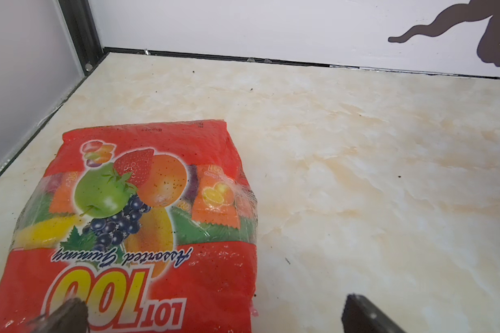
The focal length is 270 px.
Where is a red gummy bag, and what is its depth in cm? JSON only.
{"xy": [136, 226], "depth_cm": 16.2}
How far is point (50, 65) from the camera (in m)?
0.380
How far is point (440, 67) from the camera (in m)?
0.402
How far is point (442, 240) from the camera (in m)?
0.204
